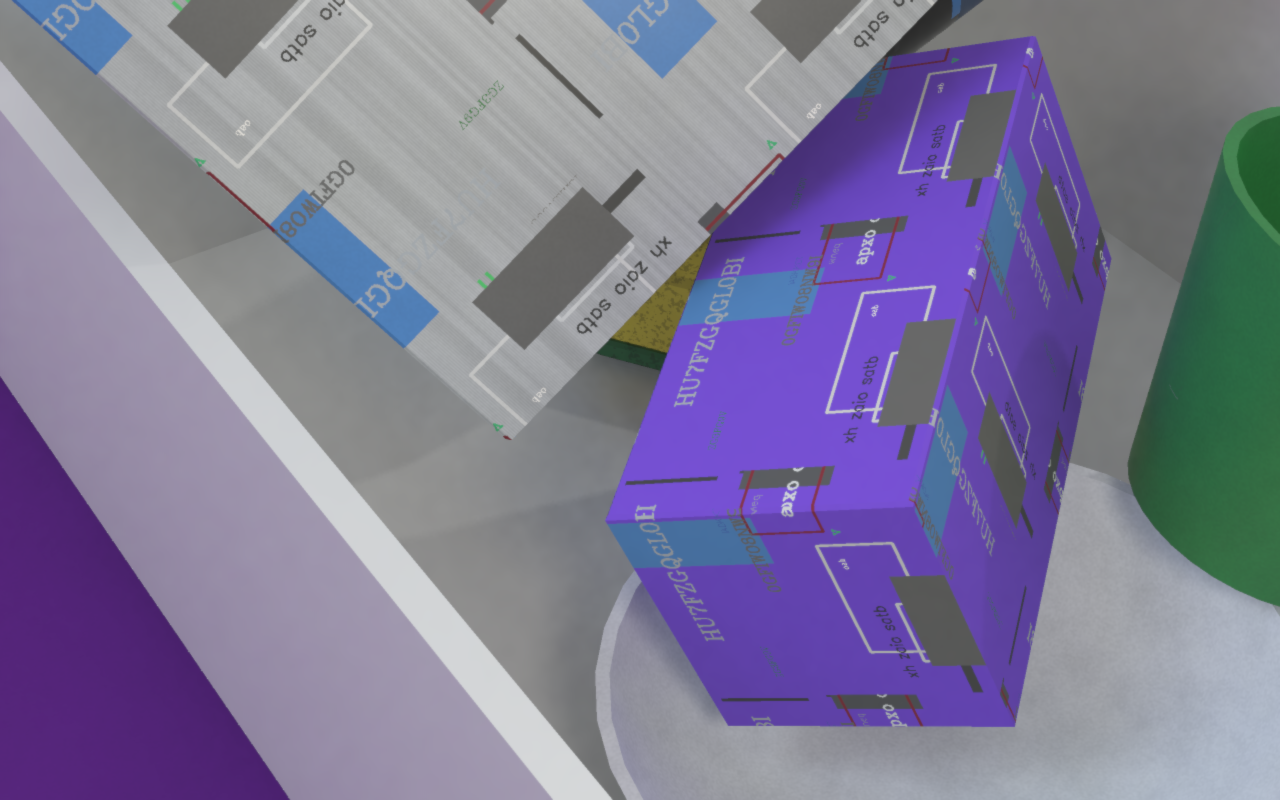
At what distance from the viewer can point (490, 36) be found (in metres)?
0.444

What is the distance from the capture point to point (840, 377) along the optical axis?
17.03 inches

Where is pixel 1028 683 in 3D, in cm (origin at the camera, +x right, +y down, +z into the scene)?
(8.9, 6.5, 51.0)

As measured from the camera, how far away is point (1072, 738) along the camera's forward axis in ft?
1.632

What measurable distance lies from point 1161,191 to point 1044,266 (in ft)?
0.515

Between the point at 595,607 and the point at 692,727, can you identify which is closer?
the point at 692,727

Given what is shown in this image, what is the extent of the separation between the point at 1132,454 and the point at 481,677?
0.192 meters

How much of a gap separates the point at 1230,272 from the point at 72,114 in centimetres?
31.6

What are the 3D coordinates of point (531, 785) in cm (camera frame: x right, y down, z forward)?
(-1.7, 6.0, 34.7)

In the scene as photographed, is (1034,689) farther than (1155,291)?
No

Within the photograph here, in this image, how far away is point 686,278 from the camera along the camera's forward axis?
1.910 ft

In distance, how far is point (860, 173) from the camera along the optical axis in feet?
1.559

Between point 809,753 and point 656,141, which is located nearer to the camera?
point 656,141

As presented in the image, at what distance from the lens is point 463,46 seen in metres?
0.444

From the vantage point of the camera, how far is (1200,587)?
498mm

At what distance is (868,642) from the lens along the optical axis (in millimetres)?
437

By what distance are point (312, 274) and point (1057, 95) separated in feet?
0.726
